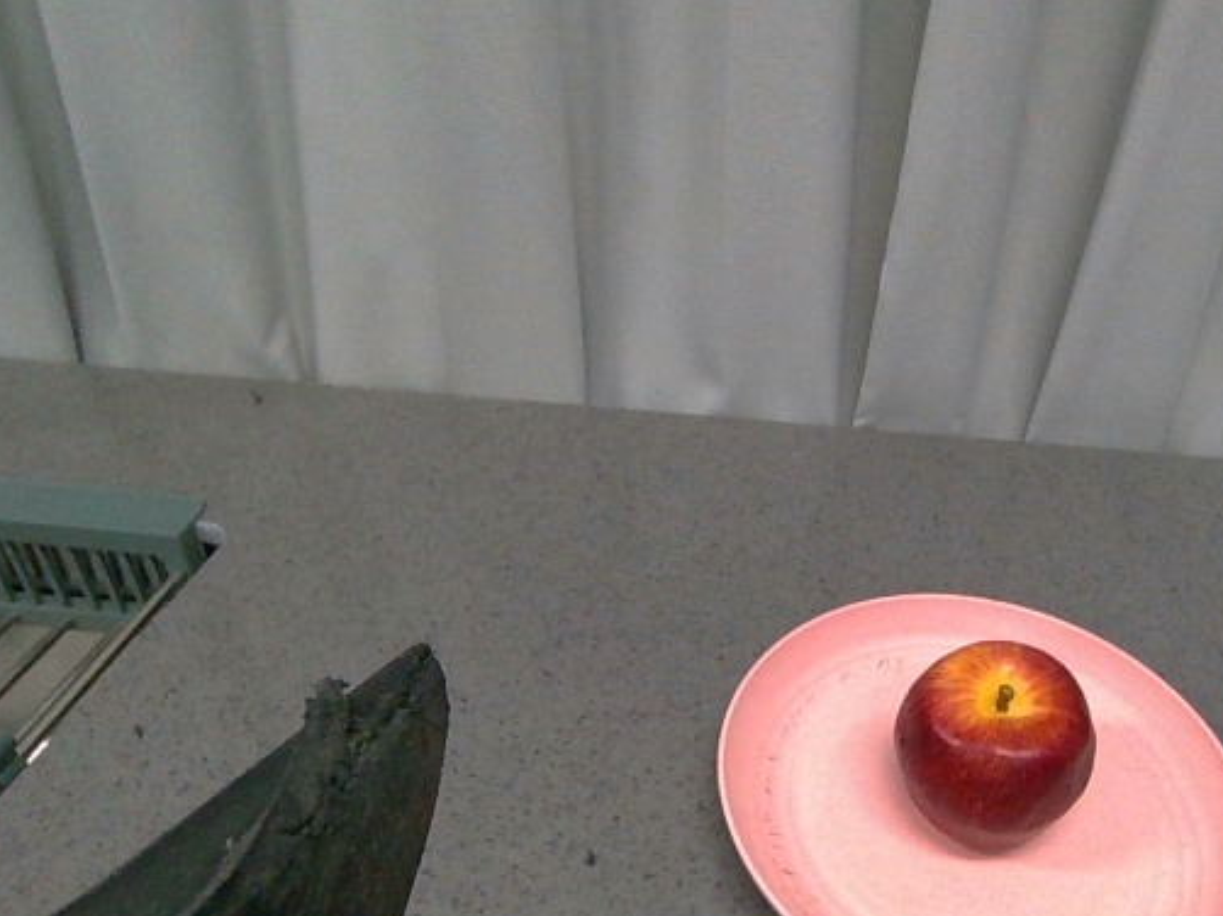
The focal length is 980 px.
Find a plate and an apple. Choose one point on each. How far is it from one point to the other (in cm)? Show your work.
Plate: pixel (827, 805), depth ~ 42.6 cm
Apple: pixel (995, 741), depth ~ 37.4 cm
Gap across the image ~ 7.3 cm
Depth gap = 42.6 - 37.4 = 5.2 cm
Total distance = sqrt(gap across the image**2 + depth gap**2) = sqrt(7.3**2 + 5.2**2) = 9.0 cm
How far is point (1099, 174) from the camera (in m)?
0.614
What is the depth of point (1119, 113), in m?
0.594
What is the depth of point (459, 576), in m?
0.557
